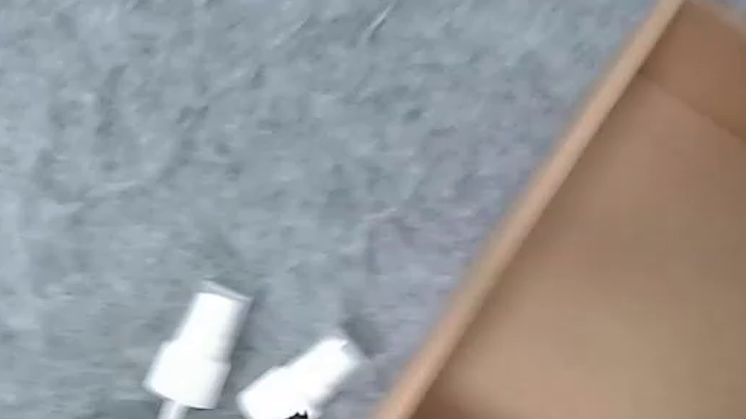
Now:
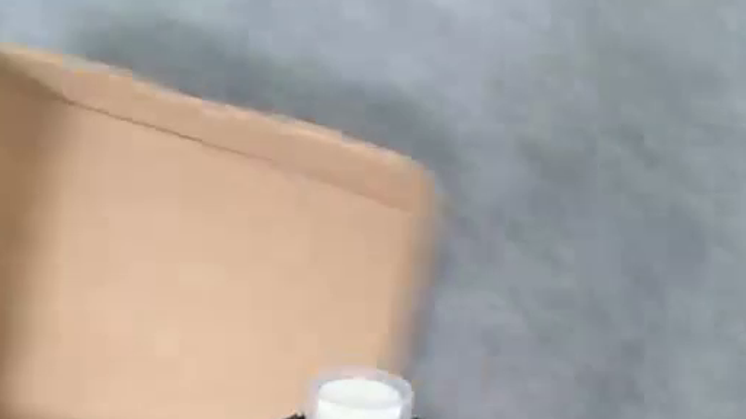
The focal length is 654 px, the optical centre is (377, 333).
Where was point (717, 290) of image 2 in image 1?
out of view
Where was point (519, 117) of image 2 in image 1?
out of view
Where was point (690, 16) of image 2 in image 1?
out of view
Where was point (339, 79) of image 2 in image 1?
out of view
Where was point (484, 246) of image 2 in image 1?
out of view
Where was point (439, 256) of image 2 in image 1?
out of view
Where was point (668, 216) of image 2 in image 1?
out of view
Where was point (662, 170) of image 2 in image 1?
out of view
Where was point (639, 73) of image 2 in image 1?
out of view
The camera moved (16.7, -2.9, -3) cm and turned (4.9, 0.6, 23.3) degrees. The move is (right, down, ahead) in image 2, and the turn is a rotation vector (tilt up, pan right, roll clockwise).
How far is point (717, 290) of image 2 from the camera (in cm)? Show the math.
In image 1: out of view, so can't triangulate
Estimated depth ≈ 25.7 cm
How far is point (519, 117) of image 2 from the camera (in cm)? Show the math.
In image 1: out of view, so can't triangulate
Estimated depth ≈ 25.9 cm
